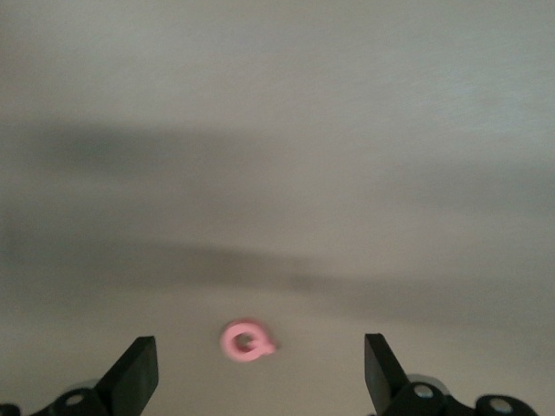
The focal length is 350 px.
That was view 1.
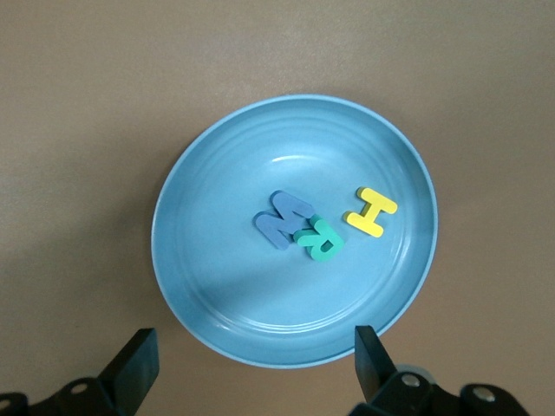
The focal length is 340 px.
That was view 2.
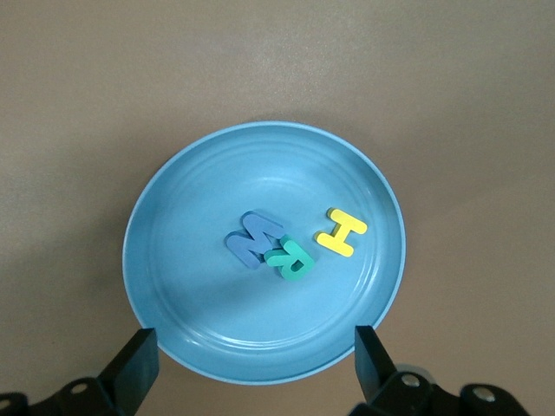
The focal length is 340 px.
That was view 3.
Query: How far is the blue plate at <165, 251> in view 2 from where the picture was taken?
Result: Approx. 22.1 centimetres
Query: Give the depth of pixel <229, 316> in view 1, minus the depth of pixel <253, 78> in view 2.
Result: 4.8 centimetres
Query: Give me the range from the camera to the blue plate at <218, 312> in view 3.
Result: Approx. 25.9 centimetres
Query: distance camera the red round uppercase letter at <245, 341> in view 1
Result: Approx. 27.0 centimetres
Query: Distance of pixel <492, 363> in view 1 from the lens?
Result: Approx. 26.4 centimetres
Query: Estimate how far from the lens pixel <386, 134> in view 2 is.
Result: Approx. 22.1 centimetres
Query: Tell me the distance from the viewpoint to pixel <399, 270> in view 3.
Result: Approx. 24.8 centimetres
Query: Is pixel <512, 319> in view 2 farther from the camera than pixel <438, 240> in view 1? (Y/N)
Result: Y
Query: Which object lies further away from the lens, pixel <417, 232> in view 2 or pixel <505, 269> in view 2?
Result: Pixel <505, 269> in view 2
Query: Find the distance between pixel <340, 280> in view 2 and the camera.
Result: Approx. 26.3 centimetres
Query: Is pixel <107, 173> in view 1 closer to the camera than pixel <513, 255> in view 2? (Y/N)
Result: Y
